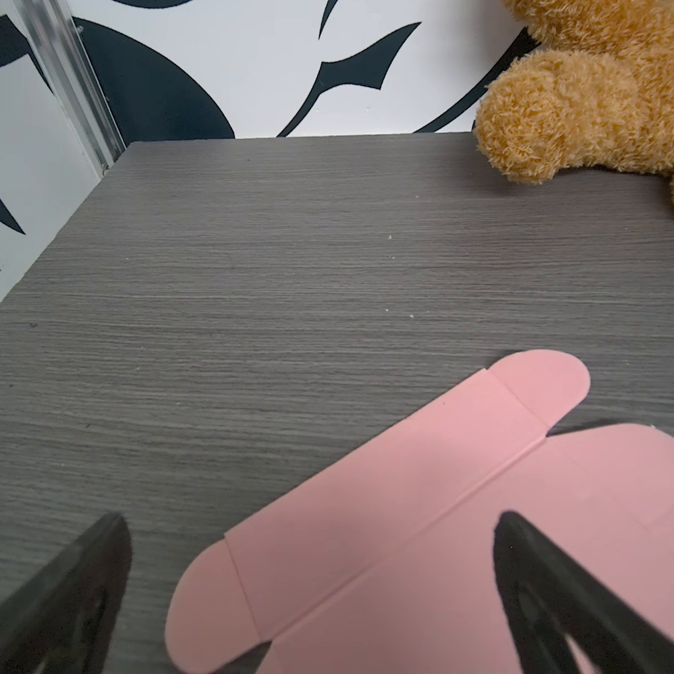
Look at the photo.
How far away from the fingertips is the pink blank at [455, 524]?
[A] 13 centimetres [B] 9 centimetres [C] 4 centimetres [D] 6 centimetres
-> [B] 9 centimetres
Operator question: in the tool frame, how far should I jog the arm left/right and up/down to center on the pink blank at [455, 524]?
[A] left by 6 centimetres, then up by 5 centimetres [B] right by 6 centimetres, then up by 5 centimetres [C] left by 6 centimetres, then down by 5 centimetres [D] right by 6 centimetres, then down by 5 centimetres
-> [D] right by 6 centimetres, then down by 5 centimetres
